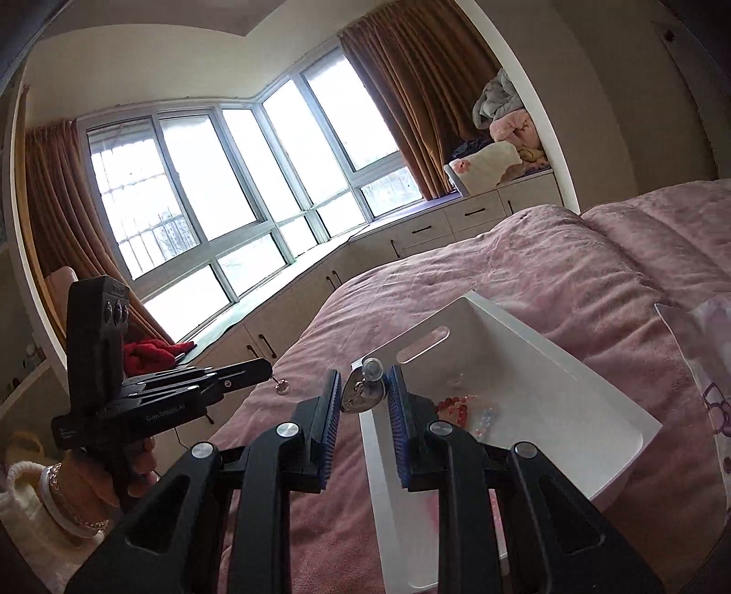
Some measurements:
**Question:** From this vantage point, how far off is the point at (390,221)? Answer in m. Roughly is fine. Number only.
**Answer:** 1.8

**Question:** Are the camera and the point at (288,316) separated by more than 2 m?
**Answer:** nope

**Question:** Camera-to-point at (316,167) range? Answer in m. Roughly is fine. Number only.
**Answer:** 2.4

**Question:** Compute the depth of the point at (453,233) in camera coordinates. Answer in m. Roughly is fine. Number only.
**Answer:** 1.6

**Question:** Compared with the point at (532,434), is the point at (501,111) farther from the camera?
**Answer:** yep

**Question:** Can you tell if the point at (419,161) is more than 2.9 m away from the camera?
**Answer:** nope

